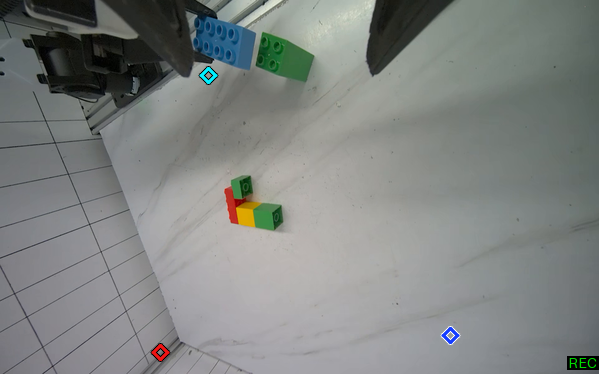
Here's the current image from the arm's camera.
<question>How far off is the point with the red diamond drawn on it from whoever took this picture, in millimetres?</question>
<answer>687 mm</answer>
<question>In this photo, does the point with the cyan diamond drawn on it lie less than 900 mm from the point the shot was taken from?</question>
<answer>yes</answer>
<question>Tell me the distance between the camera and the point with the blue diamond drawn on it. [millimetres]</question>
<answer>284 mm</answer>
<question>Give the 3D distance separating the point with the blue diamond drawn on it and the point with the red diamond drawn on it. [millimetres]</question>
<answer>818 mm</answer>
